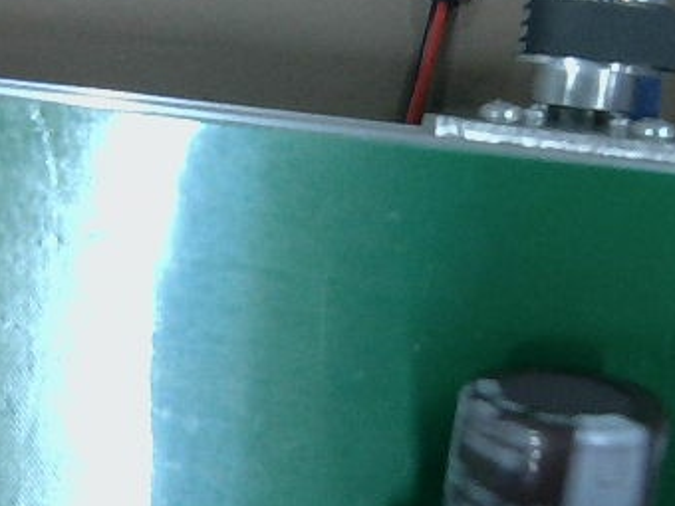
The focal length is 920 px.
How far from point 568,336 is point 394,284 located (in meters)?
0.029

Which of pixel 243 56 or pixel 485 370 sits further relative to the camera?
pixel 243 56

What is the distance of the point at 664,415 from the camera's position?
0.131 m

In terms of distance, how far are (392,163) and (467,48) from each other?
71 millimetres

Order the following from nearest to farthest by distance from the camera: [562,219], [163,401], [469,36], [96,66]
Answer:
[562,219] → [163,401] → [469,36] → [96,66]

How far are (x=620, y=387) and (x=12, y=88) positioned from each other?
0.110 metres

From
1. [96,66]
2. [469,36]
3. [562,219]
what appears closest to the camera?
[562,219]

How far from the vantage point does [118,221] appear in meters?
0.157

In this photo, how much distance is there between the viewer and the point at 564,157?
137mm

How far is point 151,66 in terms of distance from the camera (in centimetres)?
22.2

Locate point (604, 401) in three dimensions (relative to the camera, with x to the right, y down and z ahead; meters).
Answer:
(0.039, 0.022, 0.130)

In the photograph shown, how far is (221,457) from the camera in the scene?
161 mm

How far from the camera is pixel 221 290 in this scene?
0.156m

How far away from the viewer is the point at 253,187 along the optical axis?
15.1cm

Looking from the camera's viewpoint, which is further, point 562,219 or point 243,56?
point 243,56

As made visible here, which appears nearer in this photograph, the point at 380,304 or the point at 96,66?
the point at 380,304

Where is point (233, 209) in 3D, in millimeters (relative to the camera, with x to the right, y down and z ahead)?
(-17, -7, 152)

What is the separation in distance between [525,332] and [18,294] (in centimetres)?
8.6

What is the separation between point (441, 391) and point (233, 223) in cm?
4.4

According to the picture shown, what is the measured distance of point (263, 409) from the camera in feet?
0.518

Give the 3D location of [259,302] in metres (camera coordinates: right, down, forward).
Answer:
(-0.013, 0.008, 0.154)

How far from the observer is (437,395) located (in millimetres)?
150
